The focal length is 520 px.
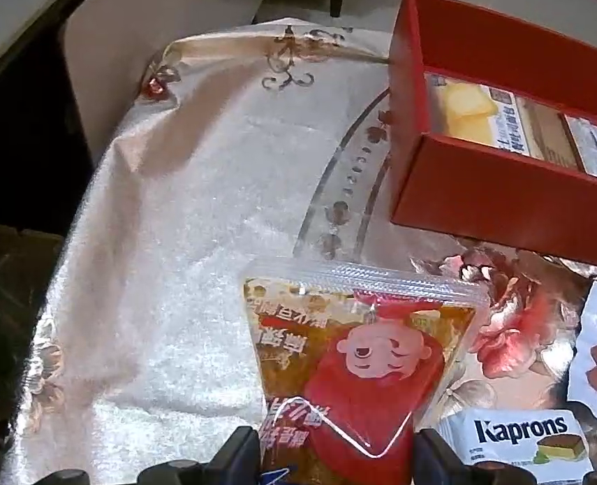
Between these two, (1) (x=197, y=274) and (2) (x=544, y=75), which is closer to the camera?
(1) (x=197, y=274)

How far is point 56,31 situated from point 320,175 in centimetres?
17.3

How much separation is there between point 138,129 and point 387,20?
84.2 centimetres

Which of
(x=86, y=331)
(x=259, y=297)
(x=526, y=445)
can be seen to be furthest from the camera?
(x=86, y=331)

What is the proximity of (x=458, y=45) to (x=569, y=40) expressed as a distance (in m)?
0.09

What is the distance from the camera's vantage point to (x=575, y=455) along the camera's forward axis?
0.20m

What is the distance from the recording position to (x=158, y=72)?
327 mm

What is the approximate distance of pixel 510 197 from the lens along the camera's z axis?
262 mm

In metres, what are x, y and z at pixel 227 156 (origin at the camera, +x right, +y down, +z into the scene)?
(-0.043, -0.052, 0.312)

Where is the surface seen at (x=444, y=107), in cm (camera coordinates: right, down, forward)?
(9.5, -9.2, 33.1)

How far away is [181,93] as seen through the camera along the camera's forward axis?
12.00 inches

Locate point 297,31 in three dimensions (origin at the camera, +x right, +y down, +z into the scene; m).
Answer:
(-0.003, -0.164, 0.379)

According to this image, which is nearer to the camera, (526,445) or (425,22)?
(526,445)

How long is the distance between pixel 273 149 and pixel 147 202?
0.284 ft

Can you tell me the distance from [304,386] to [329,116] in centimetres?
24.9

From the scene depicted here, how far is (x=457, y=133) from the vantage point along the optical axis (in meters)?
0.31

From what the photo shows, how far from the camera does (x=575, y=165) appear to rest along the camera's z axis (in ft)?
1.16

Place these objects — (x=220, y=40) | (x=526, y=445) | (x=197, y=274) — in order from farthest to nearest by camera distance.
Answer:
(x=220, y=40) > (x=197, y=274) > (x=526, y=445)

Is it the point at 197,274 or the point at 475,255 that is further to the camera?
the point at 475,255

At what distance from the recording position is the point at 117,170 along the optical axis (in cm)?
26.8

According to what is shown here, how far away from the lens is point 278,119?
0.34 meters

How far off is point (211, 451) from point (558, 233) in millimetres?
225

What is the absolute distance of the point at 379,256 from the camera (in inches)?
11.04
